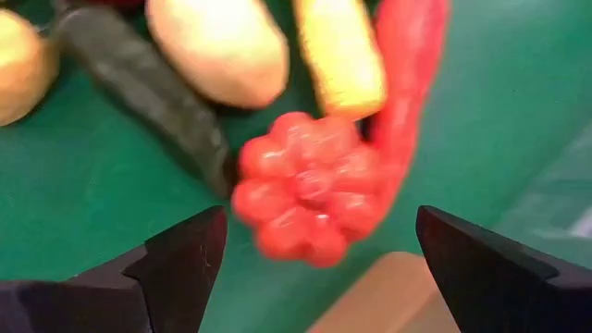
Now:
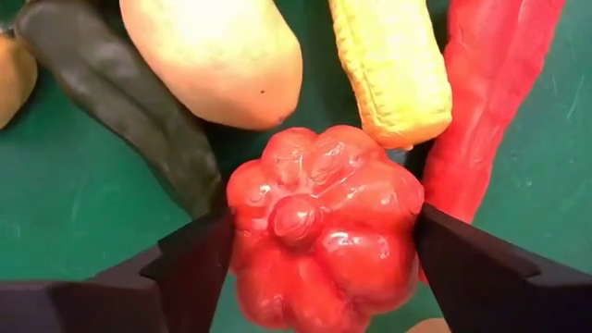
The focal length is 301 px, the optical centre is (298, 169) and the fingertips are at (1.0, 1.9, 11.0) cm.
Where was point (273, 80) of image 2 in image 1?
[268, 67]
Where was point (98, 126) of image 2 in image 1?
[113, 112]
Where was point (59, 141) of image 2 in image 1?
[73, 127]
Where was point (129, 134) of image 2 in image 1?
[152, 112]
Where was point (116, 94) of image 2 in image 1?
[139, 81]
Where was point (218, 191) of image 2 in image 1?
[229, 159]
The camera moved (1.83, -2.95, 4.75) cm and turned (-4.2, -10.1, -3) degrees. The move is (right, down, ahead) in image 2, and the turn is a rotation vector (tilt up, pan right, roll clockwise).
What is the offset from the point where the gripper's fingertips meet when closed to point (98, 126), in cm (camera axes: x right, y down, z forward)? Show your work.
In image 1: (113, 112)
Lens distortion: small
With the camera's turn undone = (113, 112) rotated by (4.2, 10.1, 3) degrees = (181, 87)
Shift in x = 181 - 98 = 83 px
Pixels from centre = 181 - 298 = -117 px
Depth = (focal length * move right - pixels from centre * move ahead) / shift = (301 * 1.83 - (-117) * 4.75) / 83 = (550.83 - (-555.75)) / 83 = 1106.58 / 83 = 13.3 cm
Right of the camera = (x - centre x) * depth / focal length = (98 - 298) * 13.3 / 301 = -8.8 cm
Down from the camera = (y - centre y) * depth / focal length = (126 - 169) * 13.3 / 301 = -1.9 cm
Offset = (right, down, depth) - fingertips = (-8.8, -1.9, 13.3) - (1.0, 1.9, 11.0) = (-9.8, -3.8, 2.3) cm
Between the fingers? no
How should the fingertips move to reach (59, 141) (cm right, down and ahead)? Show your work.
In image 1: (73, 127)
Lens distortion: small
With the camera's turn undone = (73, 127) rotated by (4.2, 10.1, 3) degrees = (147, 100)
Shift in x = 147 - 59 = 88 px
Pixels from centre = 147 - 298 = -151 px
Depth = (focal length * move right - pixels from centre * move ahead) / shift = (301 * 1.83 - (-151) * 4.75) / 88 = (550.83 - (-717.25)) / 88 = 1268.08 / 88 = 14.4 cm
Right of the camera ≈ -11.6 cm
Down from the camera ≈ -1.4 cm
Offset = (right, down, depth) - fingertips = (-11.6, -1.4, 14.4) - (1.0, 1.9, 11.0) = (-12.6, -3.3, 3.4) cm
Between the fingers? no
